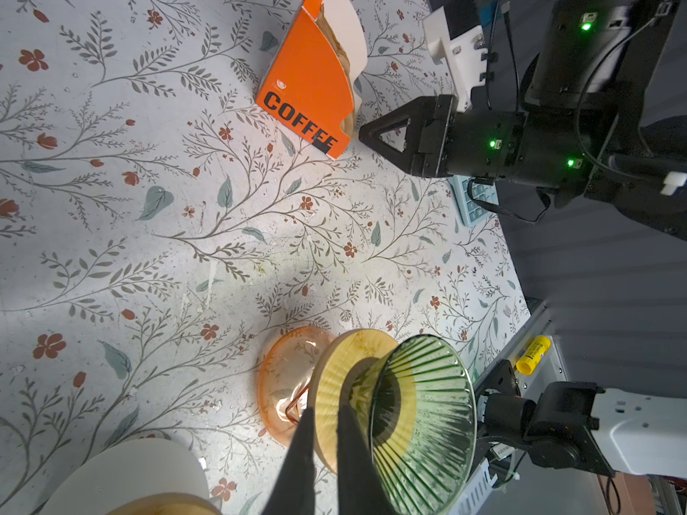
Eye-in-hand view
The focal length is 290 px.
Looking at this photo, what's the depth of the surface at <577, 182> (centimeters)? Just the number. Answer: 24.8
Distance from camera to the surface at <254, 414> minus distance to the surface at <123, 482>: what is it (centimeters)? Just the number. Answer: 10.8
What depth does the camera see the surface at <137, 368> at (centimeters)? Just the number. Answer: 21.5
